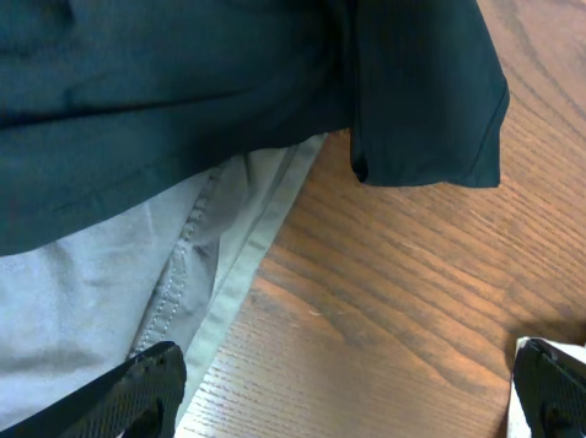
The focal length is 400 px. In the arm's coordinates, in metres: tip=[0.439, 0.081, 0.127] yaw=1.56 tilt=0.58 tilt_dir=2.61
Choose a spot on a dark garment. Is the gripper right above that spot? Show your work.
Dark garment: at (202, 86)
Spot straight below the gripper: (275, 288)
Gap right in the picture ≈ -0.039 m
Gap up in the picture ≈ 0.094 m
Picture right, in the arm's axes = (cos(yaw), sin(yaw)) = (cos(1.56), sin(1.56)) = (0.011, 1.000)
Picture up, in the arm's axes = (-sin(yaw), cos(yaw)) = (-1.000, 0.011)
Move = gap right × picture right + gap up × picture up = -0.039 × (0.011, 1.000) + 0.094 × (-1.000, 0.011) = (-0.094, -0.038) m
Goal = tip + move = (0.439, 0.081) + (-0.094, -0.038) = (0.345, 0.043) m
Distance to move = √((-0.094)² + (-0.038)²) = 0.101 m
Lined up (within 0.02 m)? 0.101 ≥ 0.02, so no
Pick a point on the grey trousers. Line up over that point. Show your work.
Grey trousers: at (79, 295)
Spot straight below the gripper: (275, 288)
Gap right in the picture ≈ -0.089 m
Gap up in the picture ≈ 0.002 m
Picture right, in the arm's axes = (cos(yaw), sin(yaw)) = (cos(1.56), sin(1.56)) = (0.011, 1.000)
Picture up, in the arm's axes = (-sin(yaw), cos(yaw)) = (-1.000, 0.011)
Move = gap right × picture right + gap up × picture up = -0.089 × (0.011, 1.000) + 0.002 × (-1.000, 0.011) = (-0.003, -0.089) m
Goal = tip + move = (0.439, 0.081) + (-0.003, -0.089) = (0.436, -0.008) m
Distance to move = √((-0.003)² + (-0.089)²) = 0.089 m
Lined up to begin with (within 0.02 m)? 0.089 ≥ 0.02, so no
